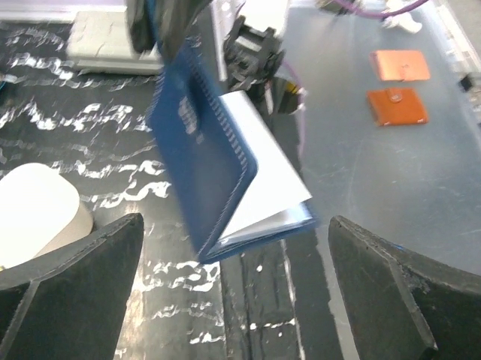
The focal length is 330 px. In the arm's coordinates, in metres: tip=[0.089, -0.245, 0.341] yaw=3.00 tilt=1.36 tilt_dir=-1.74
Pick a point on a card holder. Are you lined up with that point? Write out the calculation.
Card holder: pixel (207, 160)
Going straight down, the gripper lands at: (233, 221)
Error right in the picture ≈ -0.015 m
Error up in the picture ≈ 0.017 m
Picture right, in the arm's axes = (cos(yaw), sin(yaw)) = (cos(3.00), sin(3.00)) = (-0.990, 0.141)
Picture up, in the arm's axes = (-sin(yaw), cos(yaw)) = (-0.141, -0.990)
Move = error right · picture right + error up · picture up = -0.015 · (-0.990, 0.141) + 0.017 · (-0.141, -0.990) = (0.012, -0.019) m
New position = tip + move = (0.089, -0.245) + (0.012, -0.019) = (0.101, -0.264) m
Length of the move = √(0.012² + (-0.019)²) = 0.022 m
Lined up (within 0.02 m)? 0.022 ≥ 0.02, so no
